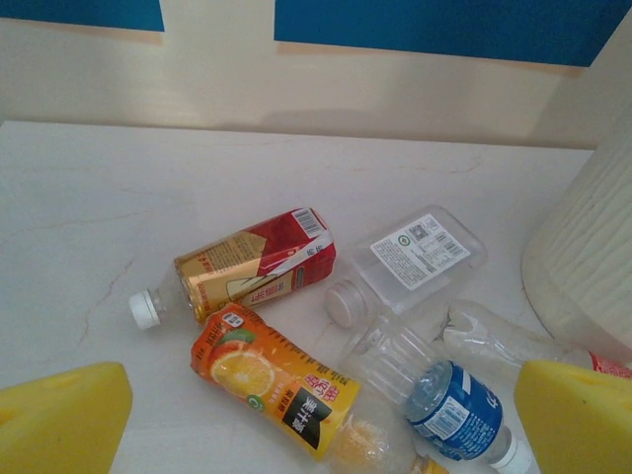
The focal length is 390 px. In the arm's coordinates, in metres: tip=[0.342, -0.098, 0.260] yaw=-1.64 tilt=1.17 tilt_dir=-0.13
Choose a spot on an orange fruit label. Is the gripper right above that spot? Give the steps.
Orange fruit label: at (272, 380)
Spot straight below the gripper: below the picture
Gap right in the picture ≈ -0.010 m
Gap up in the picture ≈ 0.070 m
Picture right, in the arm's axes = (cos(yaw), sin(yaw)) = (cos(-1.64), sin(-1.64)) = (-0.069, -0.998)
Picture up, in the arm's axes = (-sin(yaw), cos(yaw)) = (0.998, -0.069)
Move = gap right * picture right + gap up * picture up = -0.010 * (-0.069, -0.998) + 0.070 * (0.998, -0.069) = (0.071, 0.005) m
Target = tip + move = (0.342, -0.098) + (0.071, 0.005) = (0.413, -0.093) m
Length of the move = sqrt(0.071^2 + 0.005^2) = 0.071 m
Lined up (within 0.02 m)? 0.071 >= 0.02, so no
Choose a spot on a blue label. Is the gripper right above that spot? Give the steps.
Blue label: at (450, 400)
Spot straight below the gripper: below the picture
Gap right in the picture ≈ 0.118 m
Gap up in the picture ≈ 0.058 m
Picture right, in the arm's axes = (cos(yaw), sin(yaw)) = (cos(-1.64), sin(-1.64)) = (-0.069, -0.998)
Picture up, in the arm's axes = (-sin(yaw), cos(yaw)) = (0.998, -0.069)
Move = gap right * picture right + gap up * picture up = 0.118 * (-0.069, -0.998) + 0.058 * (0.998, -0.069) = (0.050, -0.122) m
Target = tip + move = (0.342, -0.098) + (0.050, -0.122) = (0.392, -0.220) m
Length of the move = sqrt(0.050^2 + (-0.122)^2) = 0.132 m
Lined up (within 0.02 m)? 0.132 >= 0.02, so no
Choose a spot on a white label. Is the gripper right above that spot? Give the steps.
White label: at (415, 257)
Spot straight below the gripper: below the picture
Gap right in the picture ≈ 0.118 m
Gap up in the picture ≈ 0.196 m
Picture right, in the arm's axes = (cos(yaw), sin(yaw)) = (cos(-1.64), sin(-1.64)) = (-0.069, -0.998)
Picture up, in the arm's axes = (-sin(yaw), cos(yaw)) = (0.998, -0.069)
Move = gap right * picture right + gap up * picture up = 0.118 * (-0.069, -0.998) + 0.196 * (0.998, -0.069) = (0.187, -0.131) m
Target = tip + move = (0.342, -0.098) + (0.187, -0.131) = (0.529, -0.229) m
Length of the move = sqrt(0.187^2 + (-0.131)^2) = 0.228 m
Lined up (within 0.02 m)? 0.228 >= 0.02, so no
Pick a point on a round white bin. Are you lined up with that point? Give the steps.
Round white bin: at (592, 257)
Spot straight below the gripper: below the picture
Gap right in the picture ≈ 0.259 m
Gap up in the picture ≈ 0.171 m
Picture right, in the arm's axes = (cos(yaw), sin(yaw)) = (cos(-1.64), sin(-1.64)) = (-0.069, -0.998)
Picture up, in the arm's axes = (-sin(yaw), cos(yaw)) = (0.998, -0.069)
Move = gap right * picture right + gap up * picture up = 0.259 * (-0.069, -0.998) + 0.171 * (0.998, -0.069) = (0.153, -0.270) m
Target = tip + move = (0.342, -0.098) + (0.153, -0.270) = (0.495, -0.368) m
Length of the move = sqrt(0.153^2 + (-0.270)^2) = 0.310 m
Lined up (within 0.02 m)? 0.310 >= 0.02, so no
